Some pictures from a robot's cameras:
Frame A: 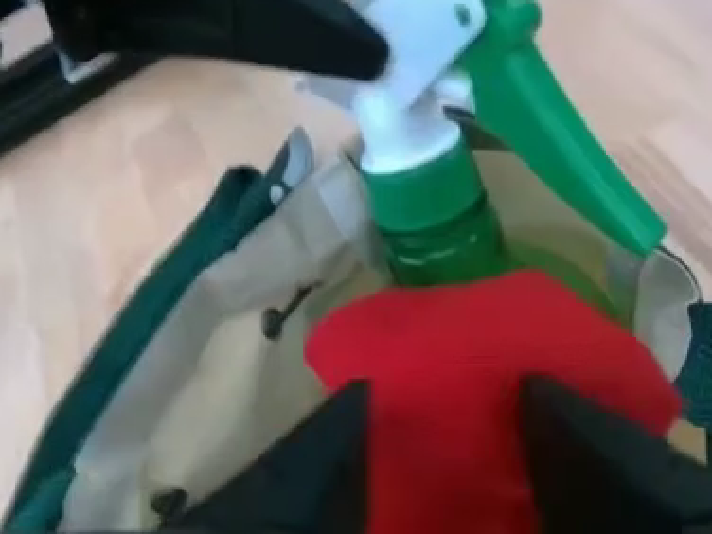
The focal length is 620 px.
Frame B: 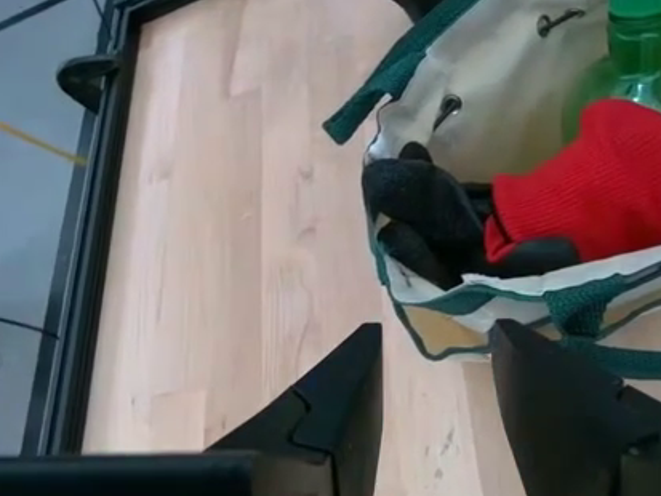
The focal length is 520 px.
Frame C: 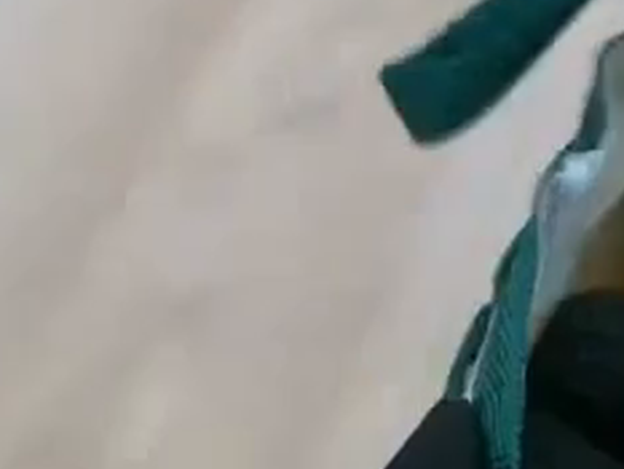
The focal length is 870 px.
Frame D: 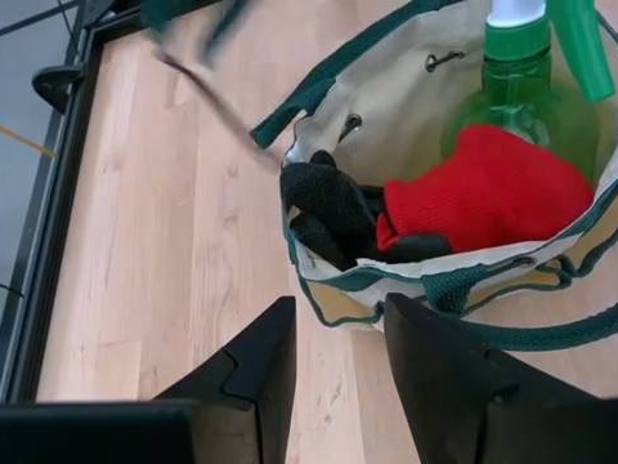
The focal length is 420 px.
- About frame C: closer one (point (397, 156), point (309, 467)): Point (309, 467)
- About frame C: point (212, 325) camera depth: 0.266 m
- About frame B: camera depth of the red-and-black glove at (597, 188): 0.188 m
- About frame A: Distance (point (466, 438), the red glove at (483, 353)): 0.015 m
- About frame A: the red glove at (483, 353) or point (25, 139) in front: The red glove at (483, 353)
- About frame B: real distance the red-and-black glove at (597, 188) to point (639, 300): 0.044 m
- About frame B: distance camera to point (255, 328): 0.386 m
